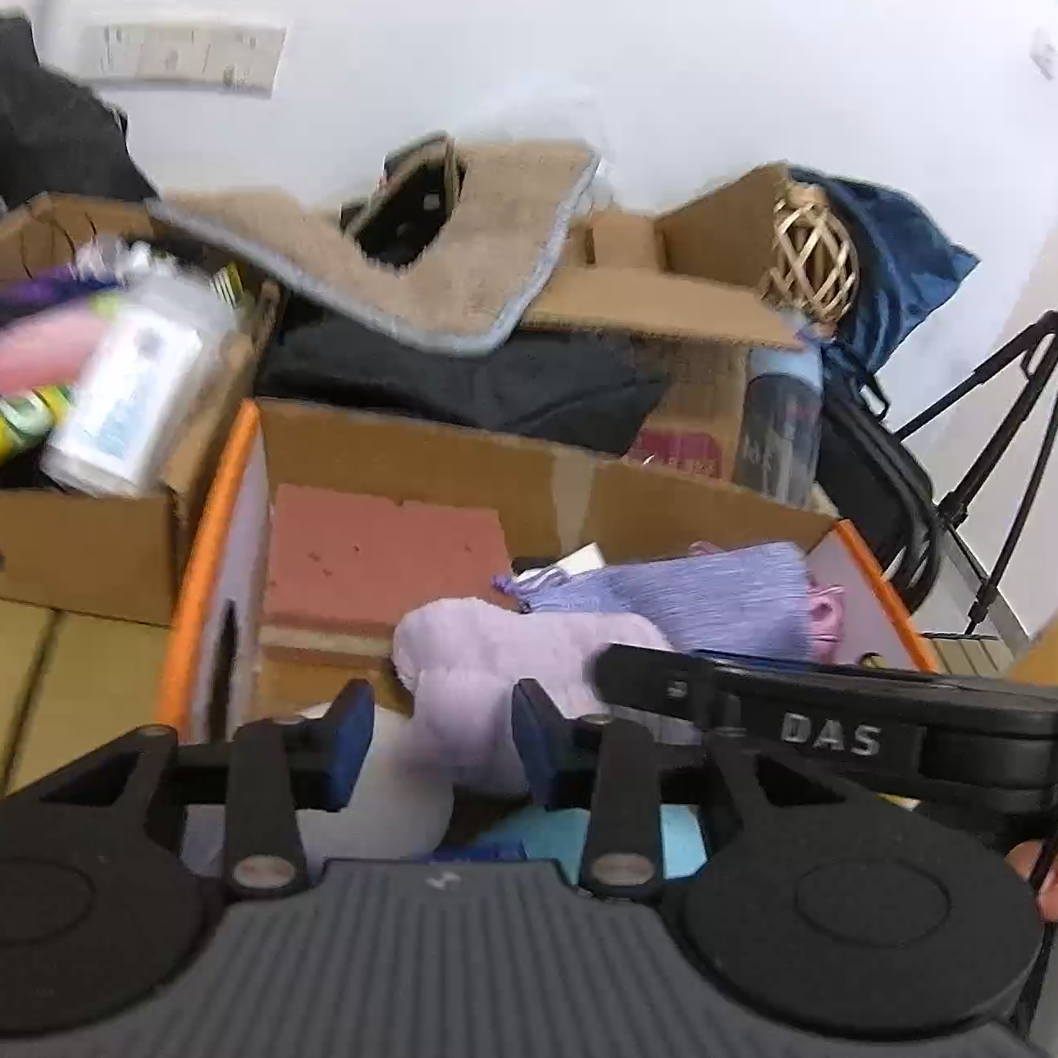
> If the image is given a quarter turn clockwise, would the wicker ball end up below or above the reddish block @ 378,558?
below
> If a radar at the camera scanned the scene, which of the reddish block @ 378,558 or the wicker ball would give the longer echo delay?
the wicker ball
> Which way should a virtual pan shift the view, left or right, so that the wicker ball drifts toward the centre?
right
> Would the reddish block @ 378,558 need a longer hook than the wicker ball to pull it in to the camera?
no
